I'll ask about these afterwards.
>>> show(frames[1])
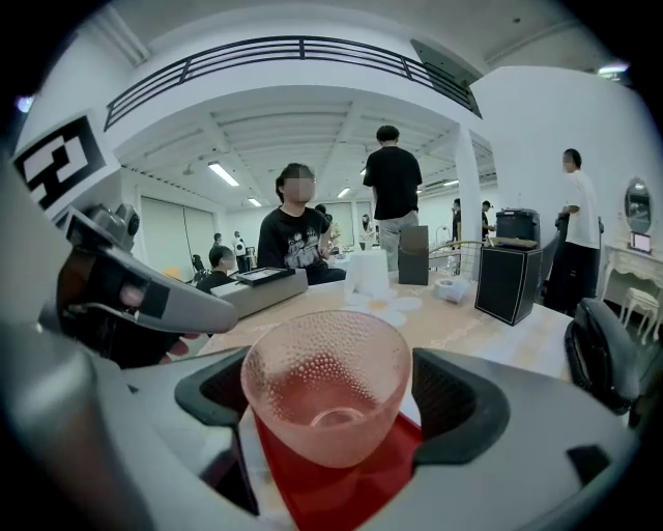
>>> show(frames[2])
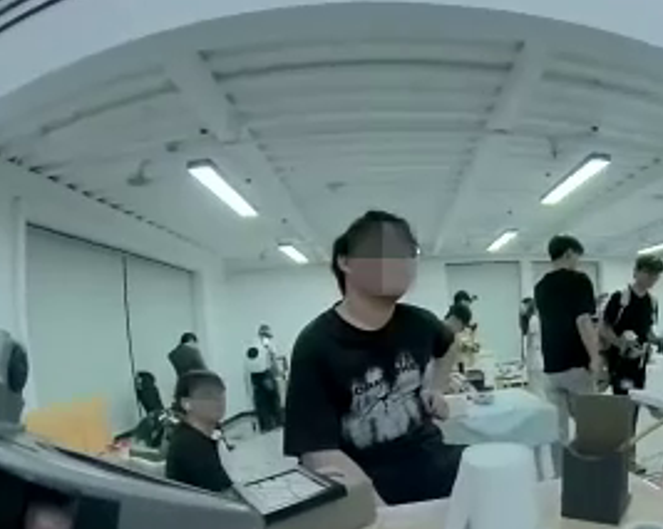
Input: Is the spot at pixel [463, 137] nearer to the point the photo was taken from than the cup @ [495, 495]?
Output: No.
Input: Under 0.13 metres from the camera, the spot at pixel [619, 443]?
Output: No.
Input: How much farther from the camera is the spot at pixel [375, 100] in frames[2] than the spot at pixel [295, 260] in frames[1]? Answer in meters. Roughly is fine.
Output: 1.8 metres.
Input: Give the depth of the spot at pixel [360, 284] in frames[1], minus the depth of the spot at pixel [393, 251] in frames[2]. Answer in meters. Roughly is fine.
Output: -0.6 metres.
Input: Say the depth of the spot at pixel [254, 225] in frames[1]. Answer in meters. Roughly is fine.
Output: 4.6 metres.
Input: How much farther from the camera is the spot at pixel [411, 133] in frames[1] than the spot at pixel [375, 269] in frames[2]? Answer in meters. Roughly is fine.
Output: 1.2 metres.
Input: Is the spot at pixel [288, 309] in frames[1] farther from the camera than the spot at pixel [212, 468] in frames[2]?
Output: No.
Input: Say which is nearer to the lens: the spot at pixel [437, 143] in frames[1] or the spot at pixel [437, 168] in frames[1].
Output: The spot at pixel [437, 143] in frames[1].
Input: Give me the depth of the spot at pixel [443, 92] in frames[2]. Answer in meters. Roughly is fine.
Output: 2.5 metres.
